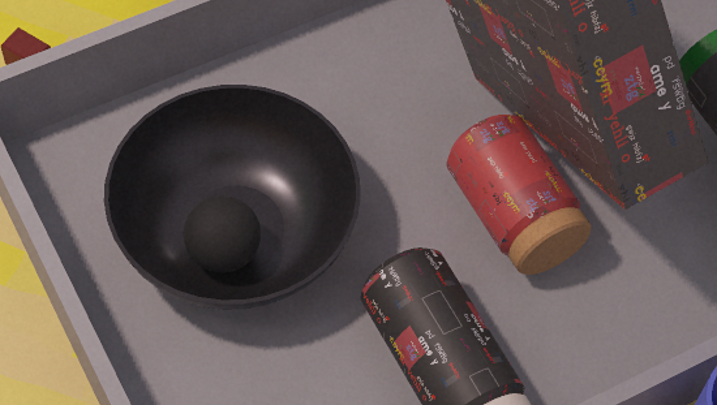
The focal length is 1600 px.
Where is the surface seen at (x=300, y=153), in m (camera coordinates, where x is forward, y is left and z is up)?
(1.120, 0.041, 0.035)

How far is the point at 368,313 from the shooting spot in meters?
1.056

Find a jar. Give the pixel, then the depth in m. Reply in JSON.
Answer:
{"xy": [446, 352], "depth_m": 1.005}

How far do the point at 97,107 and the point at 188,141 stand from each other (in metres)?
0.084

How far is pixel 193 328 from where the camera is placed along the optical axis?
42.24 inches

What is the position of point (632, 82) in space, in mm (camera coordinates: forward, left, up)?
(954, -163, 71)

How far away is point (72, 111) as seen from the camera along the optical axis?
1.150 m

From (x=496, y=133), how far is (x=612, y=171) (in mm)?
127

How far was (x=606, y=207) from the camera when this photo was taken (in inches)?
44.62

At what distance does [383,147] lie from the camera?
1.152 meters

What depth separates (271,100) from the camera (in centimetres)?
111.0

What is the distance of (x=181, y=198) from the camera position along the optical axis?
1.117 metres

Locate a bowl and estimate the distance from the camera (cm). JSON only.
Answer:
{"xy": [247, 166], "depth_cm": 113.1}

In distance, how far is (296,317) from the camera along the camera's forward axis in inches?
42.53
